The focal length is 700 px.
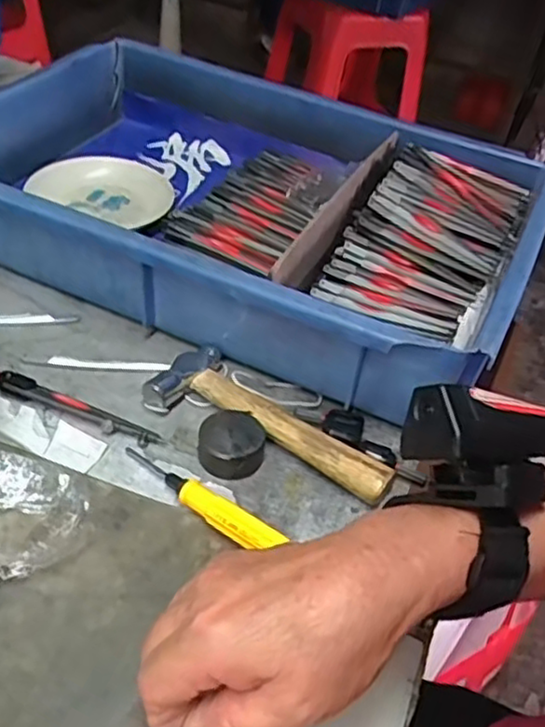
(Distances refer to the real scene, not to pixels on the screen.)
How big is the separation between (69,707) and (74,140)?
0.530m

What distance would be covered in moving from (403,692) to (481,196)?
1.320 ft

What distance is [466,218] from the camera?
0.553 m

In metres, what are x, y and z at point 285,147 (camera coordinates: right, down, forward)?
(0.012, -0.201, 0.660)

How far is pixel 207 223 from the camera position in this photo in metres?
0.550

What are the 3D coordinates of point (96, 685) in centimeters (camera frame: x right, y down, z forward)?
(-7.9, 14.5, 30.3)

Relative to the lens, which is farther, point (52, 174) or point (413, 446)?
point (52, 174)

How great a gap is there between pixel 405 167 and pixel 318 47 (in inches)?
62.61

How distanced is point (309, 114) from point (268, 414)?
1.108 ft

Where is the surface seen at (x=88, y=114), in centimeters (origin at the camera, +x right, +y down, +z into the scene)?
(-17.7, -23.9, 67.6)

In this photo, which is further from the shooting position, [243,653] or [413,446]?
[413,446]

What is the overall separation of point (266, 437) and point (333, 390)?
0.058 meters

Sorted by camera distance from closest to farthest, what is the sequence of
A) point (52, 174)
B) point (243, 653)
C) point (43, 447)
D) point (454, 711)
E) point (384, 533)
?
point (243, 653)
point (384, 533)
point (43, 447)
point (454, 711)
point (52, 174)

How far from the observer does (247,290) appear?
0.411 m

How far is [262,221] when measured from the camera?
0.569m

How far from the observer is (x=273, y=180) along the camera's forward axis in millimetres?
606

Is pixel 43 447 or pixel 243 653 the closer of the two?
pixel 243 653

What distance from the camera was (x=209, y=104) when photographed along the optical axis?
26.60 inches

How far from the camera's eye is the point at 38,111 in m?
0.618

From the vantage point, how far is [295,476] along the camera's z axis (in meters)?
0.409

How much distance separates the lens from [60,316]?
0.493 m

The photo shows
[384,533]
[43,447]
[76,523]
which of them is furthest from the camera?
[43,447]

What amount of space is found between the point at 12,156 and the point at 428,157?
0.348 m
